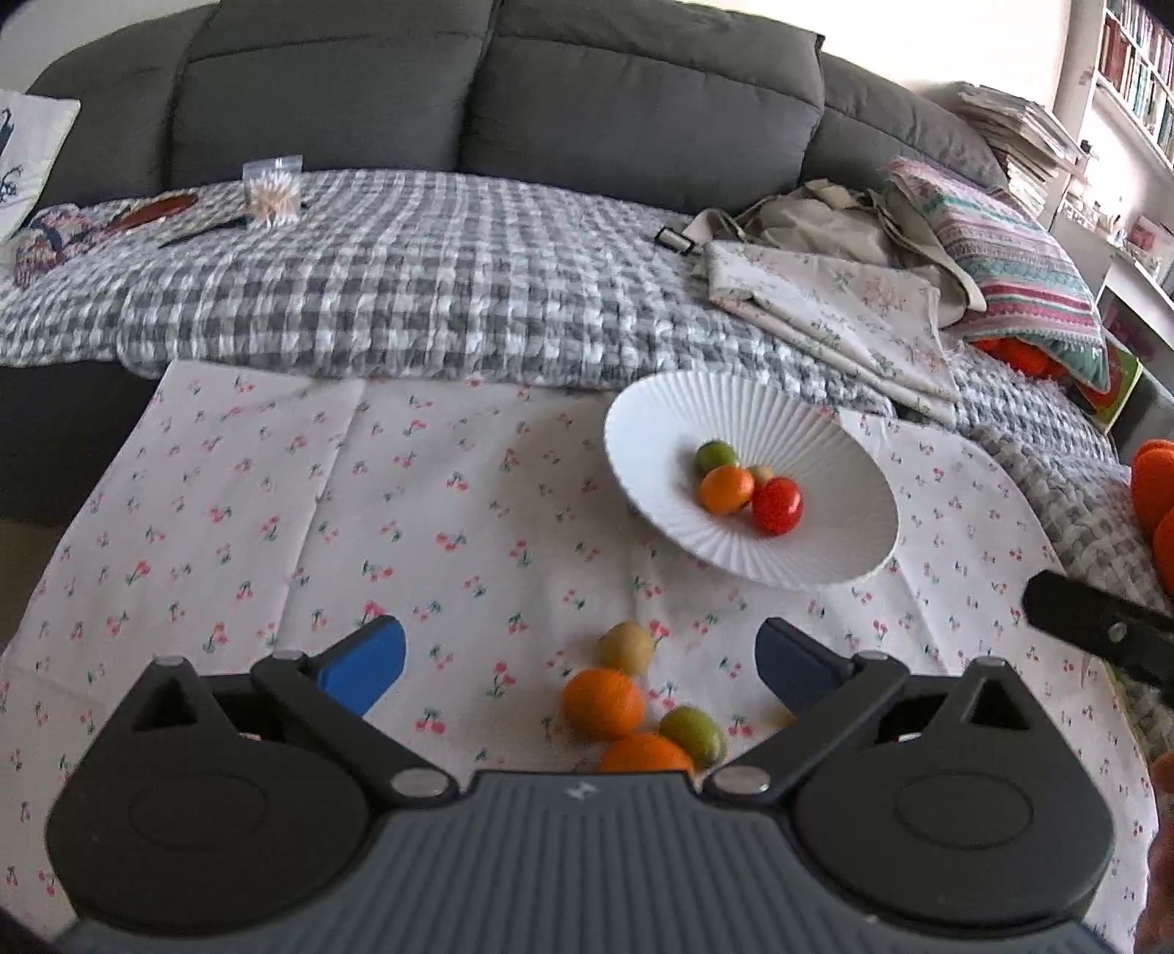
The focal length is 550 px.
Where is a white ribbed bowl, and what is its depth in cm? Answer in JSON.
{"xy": [654, 432], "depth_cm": 38.3}
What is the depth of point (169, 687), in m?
0.070
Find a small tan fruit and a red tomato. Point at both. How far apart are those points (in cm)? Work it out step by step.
Small tan fruit: pixel (625, 650), depth ≈ 26.0 cm
Red tomato: pixel (776, 505), depth ≈ 33.8 cm
Difference across the image ≈ 12.6 cm
Depth difference = 33.8 - 26.0 = 7.8 cm
Total distance = √(difference across the image² + depth difference²) = √(12.6² + 7.8²) = 14.8 cm
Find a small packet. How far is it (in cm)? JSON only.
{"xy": [271, 180], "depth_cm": 45.9}
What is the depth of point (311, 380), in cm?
39.9
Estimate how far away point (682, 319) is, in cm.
46.9
